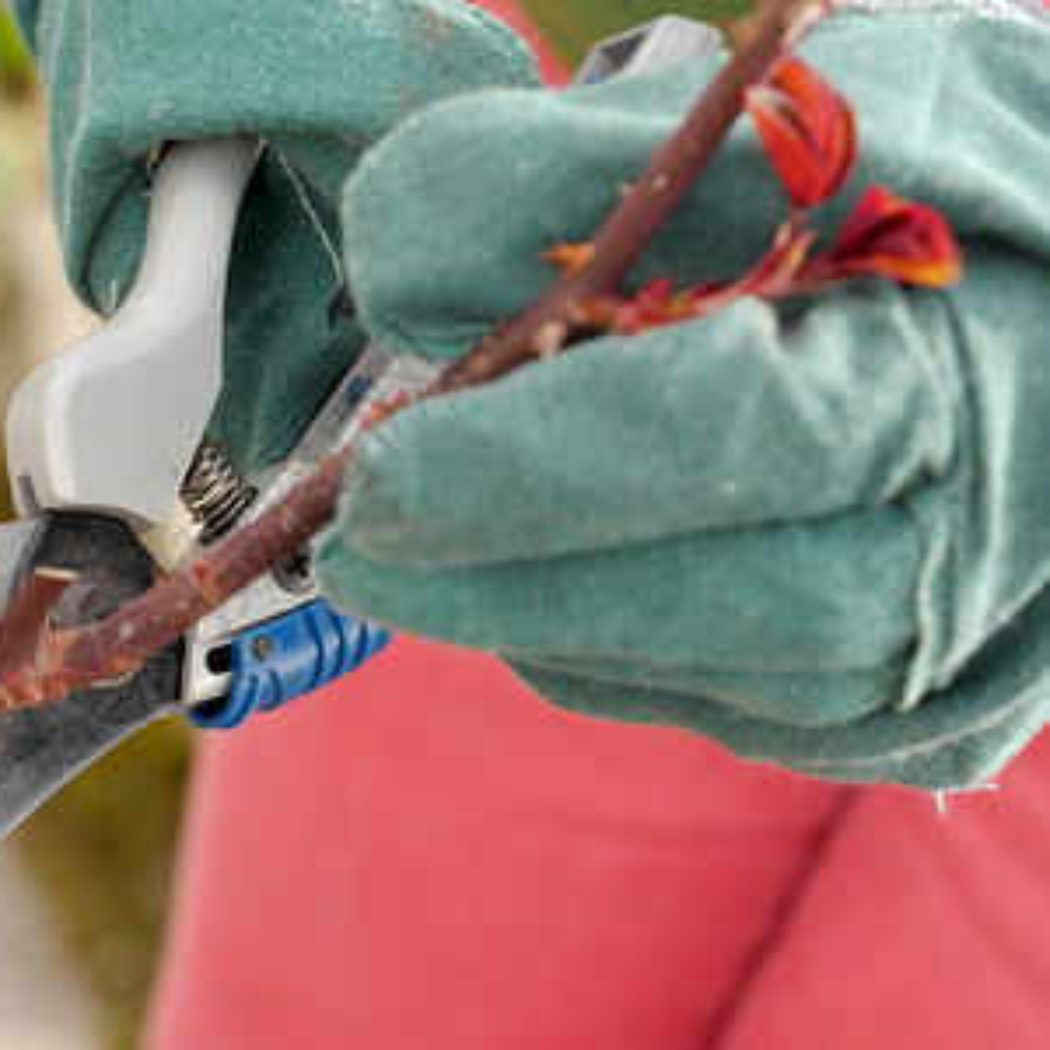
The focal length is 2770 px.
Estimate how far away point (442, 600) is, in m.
0.403
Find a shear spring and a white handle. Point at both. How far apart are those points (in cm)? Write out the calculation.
Shear spring: at (215, 491), depth ≈ 47.9 cm
White handle: at (141, 358), depth ≈ 46.0 cm
Offset in the image plane ≈ 2.5 cm
Depth offset = 47.9 − 46.0 = 1.9 cm
Total distance = √(offset in the image plane² + depth offset²) = √(2.5² + 1.9²) = 3.1 cm
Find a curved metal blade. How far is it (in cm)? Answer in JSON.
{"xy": [12, 747], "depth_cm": 46.3}
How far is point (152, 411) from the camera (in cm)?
46.1
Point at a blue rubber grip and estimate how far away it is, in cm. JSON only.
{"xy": [288, 663], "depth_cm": 48.7}
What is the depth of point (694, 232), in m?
0.396
